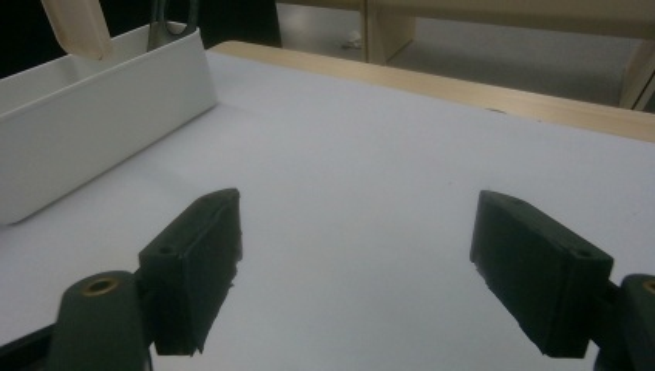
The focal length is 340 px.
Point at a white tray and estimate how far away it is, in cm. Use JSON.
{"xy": [87, 108], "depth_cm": 32.1}
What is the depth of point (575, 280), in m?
0.065
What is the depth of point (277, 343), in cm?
21.0
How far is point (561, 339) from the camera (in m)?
0.070
